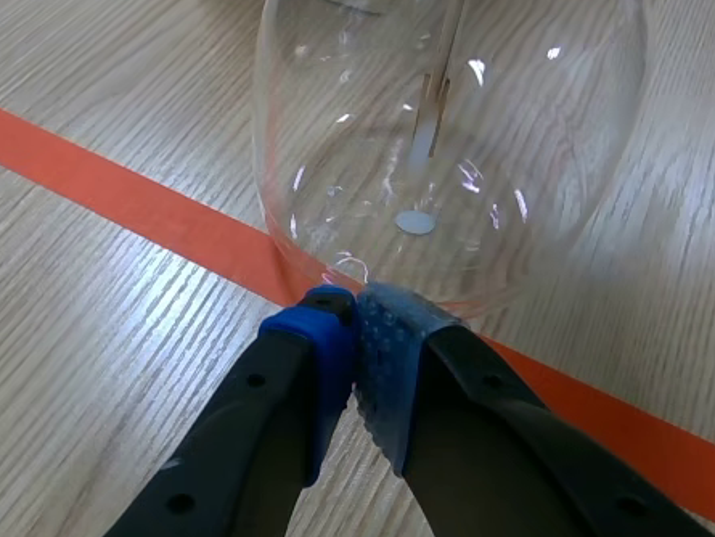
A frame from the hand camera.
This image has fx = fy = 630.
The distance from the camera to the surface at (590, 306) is 18.9 centimetres.
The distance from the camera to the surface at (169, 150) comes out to 21.1 centimetres.
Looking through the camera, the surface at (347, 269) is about 18.3 centimetres away.
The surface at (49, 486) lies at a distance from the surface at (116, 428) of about 2.1 centimetres.
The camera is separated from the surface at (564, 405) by 17.2 centimetres.
